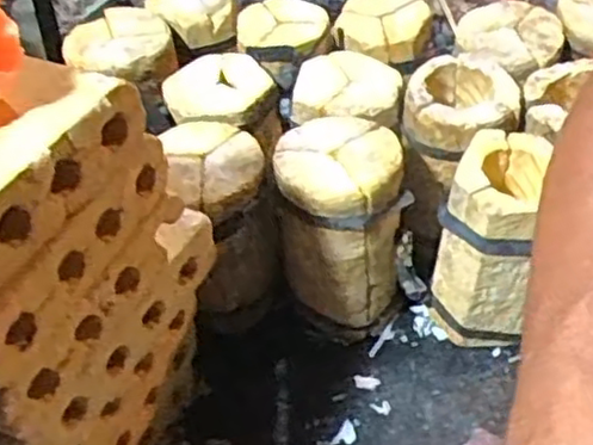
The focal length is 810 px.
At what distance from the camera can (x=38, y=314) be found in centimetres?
39.7

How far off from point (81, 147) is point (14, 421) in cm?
13.6

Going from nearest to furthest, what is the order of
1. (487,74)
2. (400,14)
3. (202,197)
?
1. (202,197)
2. (487,74)
3. (400,14)

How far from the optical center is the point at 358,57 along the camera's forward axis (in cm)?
67.3

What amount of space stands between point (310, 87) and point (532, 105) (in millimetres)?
170

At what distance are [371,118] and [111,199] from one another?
248mm

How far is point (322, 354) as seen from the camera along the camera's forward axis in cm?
65.0

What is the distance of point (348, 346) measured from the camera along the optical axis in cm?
65.1

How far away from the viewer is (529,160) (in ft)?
1.920

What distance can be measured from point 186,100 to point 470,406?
31.5 cm

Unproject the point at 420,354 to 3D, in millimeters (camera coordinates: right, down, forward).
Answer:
(98, 105, 639)

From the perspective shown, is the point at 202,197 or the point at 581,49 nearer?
the point at 202,197

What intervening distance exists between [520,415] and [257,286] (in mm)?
364

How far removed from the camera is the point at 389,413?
1.998ft

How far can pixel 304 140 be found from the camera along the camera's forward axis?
59.2 cm

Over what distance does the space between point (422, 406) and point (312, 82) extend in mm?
262

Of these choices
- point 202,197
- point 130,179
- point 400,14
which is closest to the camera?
point 130,179

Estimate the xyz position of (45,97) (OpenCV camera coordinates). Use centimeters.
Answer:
(-12.2, -6.1, 40.7)

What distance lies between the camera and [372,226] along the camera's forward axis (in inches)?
22.68

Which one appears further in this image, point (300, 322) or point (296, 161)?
point (300, 322)

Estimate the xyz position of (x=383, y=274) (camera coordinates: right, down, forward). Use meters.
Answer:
(0.066, 0.040, 0.612)

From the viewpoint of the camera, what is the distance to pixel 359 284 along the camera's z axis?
24.03 inches

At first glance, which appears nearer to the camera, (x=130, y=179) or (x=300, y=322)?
(x=130, y=179)
